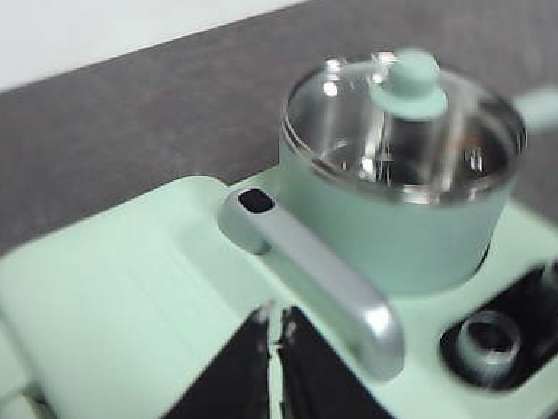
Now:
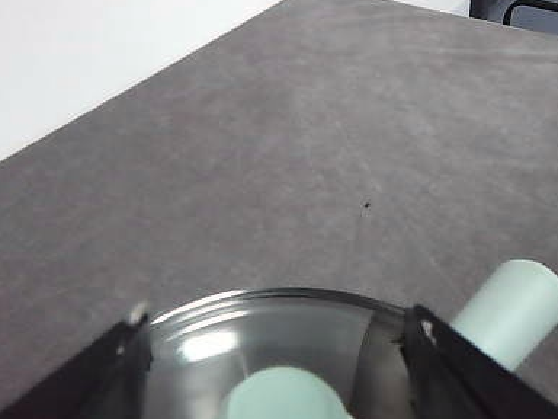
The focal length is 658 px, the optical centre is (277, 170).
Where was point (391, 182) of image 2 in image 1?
[499, 85]
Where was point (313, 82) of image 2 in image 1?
[461, 15]
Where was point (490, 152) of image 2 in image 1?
out of view
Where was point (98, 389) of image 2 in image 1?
on the gripper
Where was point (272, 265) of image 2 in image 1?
hidden
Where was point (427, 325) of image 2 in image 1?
on the gripper
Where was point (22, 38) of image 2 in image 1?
out of view
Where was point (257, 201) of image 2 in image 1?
hidden
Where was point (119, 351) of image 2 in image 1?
on the gripper
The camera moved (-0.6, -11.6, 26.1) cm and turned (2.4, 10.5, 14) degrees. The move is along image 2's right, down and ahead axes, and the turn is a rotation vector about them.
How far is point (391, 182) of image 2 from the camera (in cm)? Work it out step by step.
Match in image 1: (499, 85)
Lens distortion: small
Corrected for the turn = (499, 85) rotated by (-2.4, -10.5, -14) degrees = (349, 81)
Disparity in y = 81 - 182 = -101 px
Pixels from centre = 81 - 170 = -89 px
Depth = (focal length * move down - pixels from centre * move ahead) / disparity = (658 * (-11.6) - (-89) * 26.1) / (-101) = (-7632.8 - (-2322.9)) / (-101) = -5309.9 / (-101) = 52.6 cm
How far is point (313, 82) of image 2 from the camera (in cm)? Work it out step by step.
Match in image 1: (461, 15)
Lens distortion: small
Corrected for the turn = (461, 15) rotated by (-2.4, -10.5, -14) degrees = (298, 24)
Disparity in y = 24 - 82 = -58 px
Pixels from centre = 24 - 170 = -146 px
Depth = (focal length * move down - pixels from centre * move ahead) / disparity = (658 * (-11.6) - (-146) * 26.1) / (-58) = (-7632.8 - (-3810.6)) / (-58) = -3822.2 / (-58) = 65.9 cm
